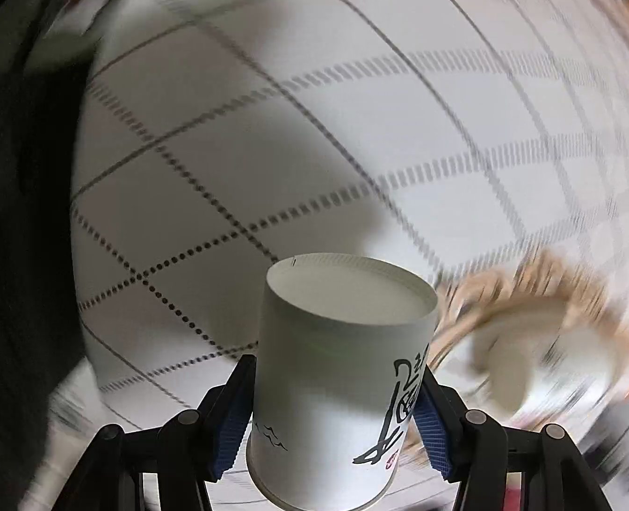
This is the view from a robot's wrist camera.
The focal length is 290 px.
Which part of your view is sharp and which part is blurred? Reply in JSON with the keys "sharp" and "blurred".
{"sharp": "the gripper and the thing between its fingers", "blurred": "the right side of the background"}
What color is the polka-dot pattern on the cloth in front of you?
The cloth doesn't have polka dots; it has a grid of crossing dark lines and dashes on white.
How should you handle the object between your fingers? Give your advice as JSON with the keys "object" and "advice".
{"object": "paper cup", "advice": "Grip it gently so the thin sides don't crumple, and keep it steady while moving it."}
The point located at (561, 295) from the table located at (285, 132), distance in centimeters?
21.5 cm
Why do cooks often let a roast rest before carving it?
So it keeps more of its juices.
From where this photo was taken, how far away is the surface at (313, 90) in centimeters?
11.4 cm
